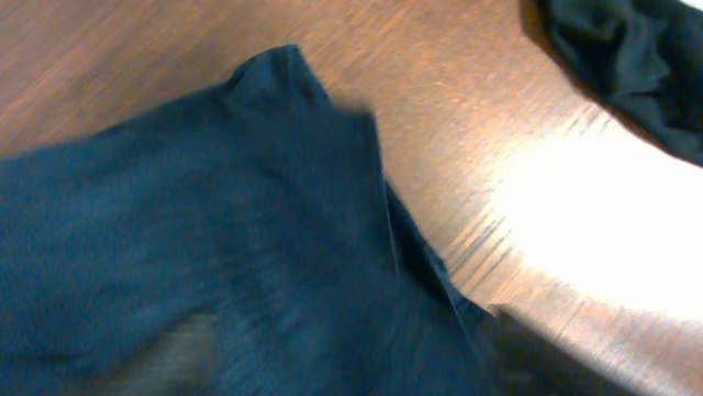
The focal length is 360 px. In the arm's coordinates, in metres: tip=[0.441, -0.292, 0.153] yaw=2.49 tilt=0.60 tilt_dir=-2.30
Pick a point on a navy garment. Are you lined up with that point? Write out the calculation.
Navy garment: at (221, 209)
Where the gripper would land if lowered vertically: (339, 277)
Gap right in the picture ≈ -0.084 m
Gap up in the picture ≈ 0.047 m
Picture right, in the arm's axes = (cos(yaw), sin(yaw)) = (cos(2.49), sin(2.49)) = (-0.795, 0.606)
Picture up, in the arm's axes = (-sin(yaw), cos(yaw)) = (-0.606, -0.795)
Move = gap right × picture right + gap up × picture up = -0.084 × (-0.795, 0.606) + 0.047 × (-0.606, -0.795) = (0.038, -0.088) m
Target = tip + move = (0.441, -0.292) + (0.038, -0.088) = (0.479, -0.380) m
Length of the move = √(0.038² + (-0.088)²) = 0.096 m
Lined up (within 0.02 m)? 0.096 ≥ 0.02, so no
